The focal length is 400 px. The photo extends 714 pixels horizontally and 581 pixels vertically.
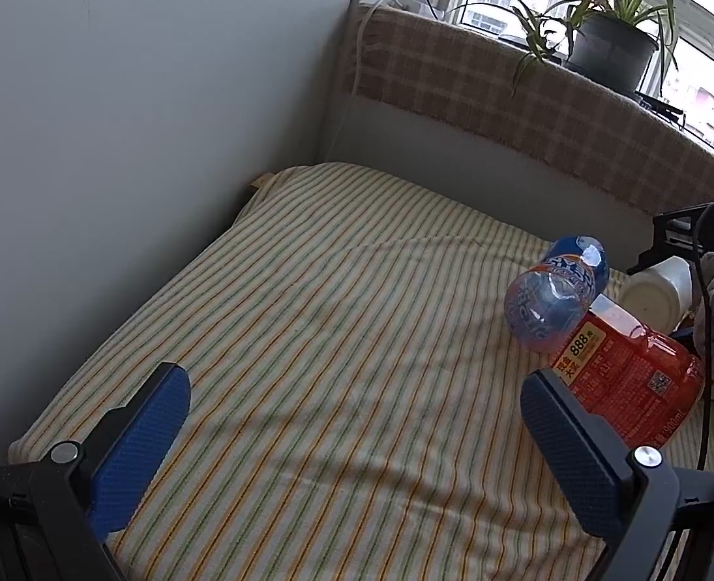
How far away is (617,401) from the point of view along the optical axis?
0.188 meters

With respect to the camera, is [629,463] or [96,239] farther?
[96,239]

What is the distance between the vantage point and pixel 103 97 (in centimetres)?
19.6

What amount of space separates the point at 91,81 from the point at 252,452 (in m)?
0.230

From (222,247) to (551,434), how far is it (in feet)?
0.885

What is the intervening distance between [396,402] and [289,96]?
367 millimetres

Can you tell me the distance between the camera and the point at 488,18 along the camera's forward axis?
3.201 feet

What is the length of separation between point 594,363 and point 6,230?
0.349 meters

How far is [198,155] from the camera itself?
0.324m

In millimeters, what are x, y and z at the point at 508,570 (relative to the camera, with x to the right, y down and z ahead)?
(73, 138, 151)

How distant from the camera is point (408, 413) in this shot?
21.5 cm

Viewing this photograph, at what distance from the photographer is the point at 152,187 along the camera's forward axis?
0.284m

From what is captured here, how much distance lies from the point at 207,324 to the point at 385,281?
138 millimetres

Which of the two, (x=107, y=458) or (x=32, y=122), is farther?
(x=32, y=122)

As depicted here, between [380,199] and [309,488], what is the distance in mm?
304

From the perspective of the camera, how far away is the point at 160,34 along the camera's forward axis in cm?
21.0

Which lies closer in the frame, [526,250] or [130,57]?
[130,57]

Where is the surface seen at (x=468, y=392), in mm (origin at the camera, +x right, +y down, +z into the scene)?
(68, 64, 236)

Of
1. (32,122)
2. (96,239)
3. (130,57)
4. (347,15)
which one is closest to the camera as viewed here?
(32,122)

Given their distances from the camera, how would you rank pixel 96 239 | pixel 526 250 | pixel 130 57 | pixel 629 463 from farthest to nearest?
pixel 526 250, pixel 96 239, pixel 130 57, pixel 629 463

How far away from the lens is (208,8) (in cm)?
23.7

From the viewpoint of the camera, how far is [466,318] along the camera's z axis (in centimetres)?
29.4

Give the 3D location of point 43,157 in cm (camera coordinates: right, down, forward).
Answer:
(-18.4, -7.3, 17.2)
